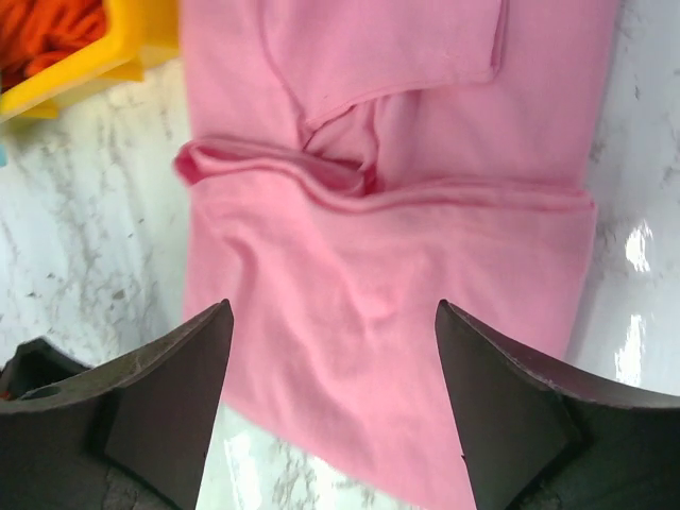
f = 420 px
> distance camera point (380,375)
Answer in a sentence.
It's about 23.4 centimeters away.
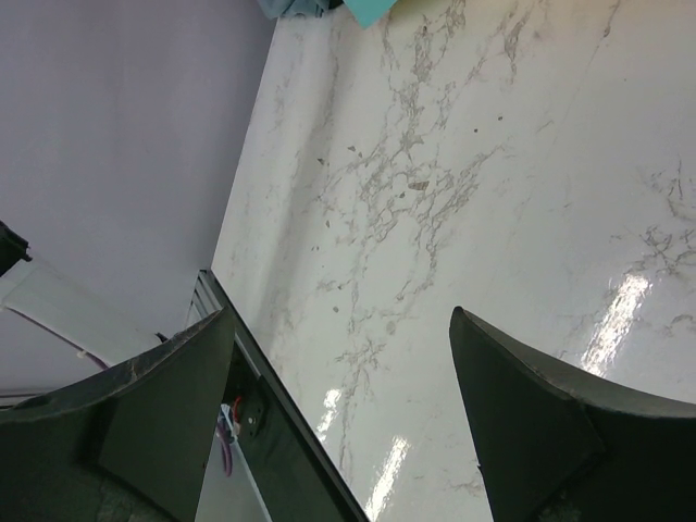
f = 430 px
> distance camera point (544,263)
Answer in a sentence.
It's about 28.7 centimeters away.
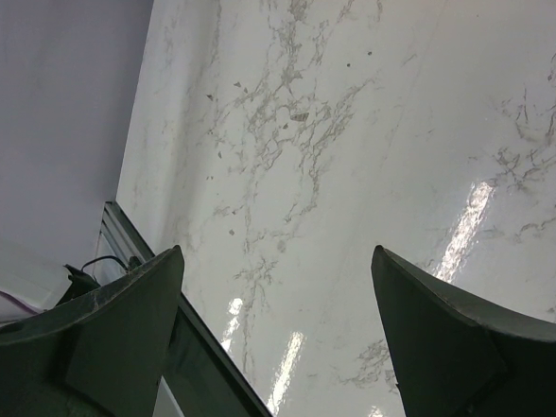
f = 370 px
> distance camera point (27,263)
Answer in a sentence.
It's about 48.9 centimeters away.
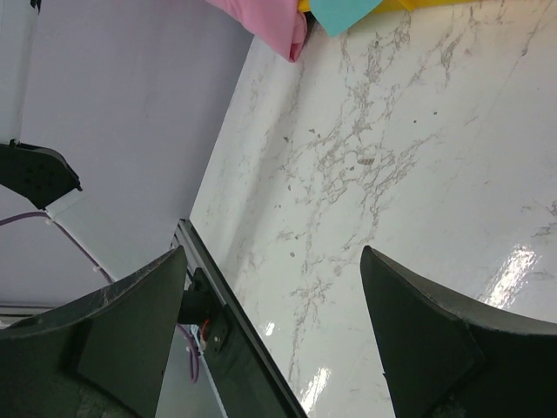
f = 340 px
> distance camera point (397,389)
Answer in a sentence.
It's about 10.6 centimeters away.
